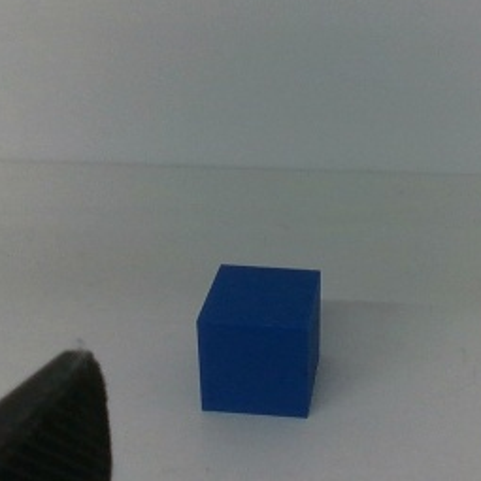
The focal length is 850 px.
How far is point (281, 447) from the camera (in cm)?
37.7
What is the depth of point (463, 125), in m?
0.644
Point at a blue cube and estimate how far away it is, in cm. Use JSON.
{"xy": [259, 342], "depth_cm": 37.6}
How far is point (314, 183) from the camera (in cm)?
63.9
